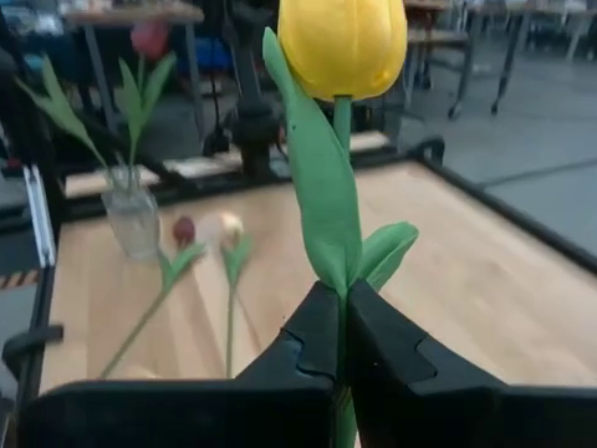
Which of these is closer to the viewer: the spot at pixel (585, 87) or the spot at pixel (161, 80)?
The spot at pixel (161, 80).
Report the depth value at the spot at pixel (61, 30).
Around 7.4 feet.
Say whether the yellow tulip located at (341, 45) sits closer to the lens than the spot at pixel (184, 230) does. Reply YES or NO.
YES.
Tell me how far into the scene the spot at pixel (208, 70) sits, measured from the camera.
Around 13.2 feet.
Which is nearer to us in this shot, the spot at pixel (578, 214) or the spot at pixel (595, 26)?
The spot at pixel (578, 214).
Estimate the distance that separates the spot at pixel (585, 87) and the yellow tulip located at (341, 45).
Around 19.7 feet.
